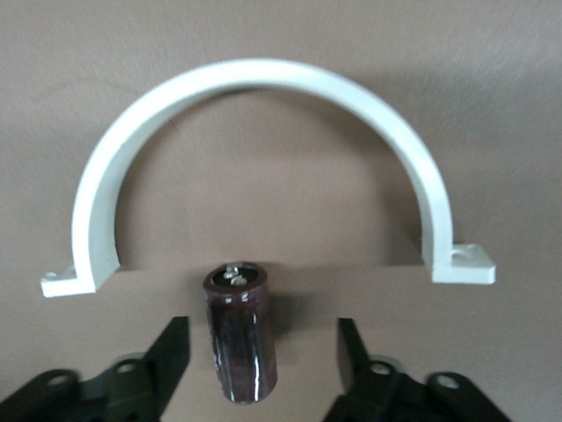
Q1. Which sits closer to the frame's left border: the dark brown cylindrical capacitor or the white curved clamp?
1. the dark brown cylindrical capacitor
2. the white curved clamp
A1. 1

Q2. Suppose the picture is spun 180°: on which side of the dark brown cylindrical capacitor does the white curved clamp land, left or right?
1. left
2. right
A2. 1

